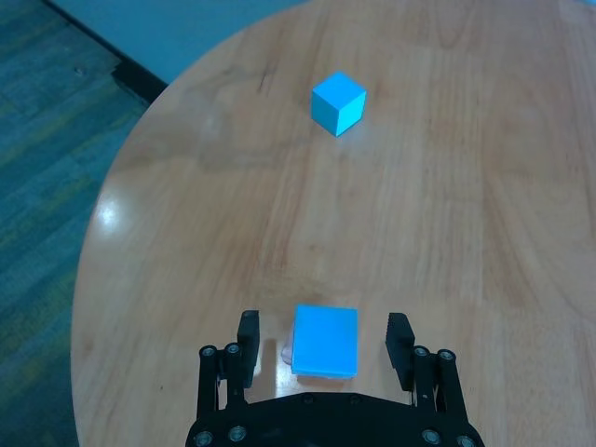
width check, the blue block at (338, 101) vs 9 cm: is it wider
Answer yes or no.
Answer:
no
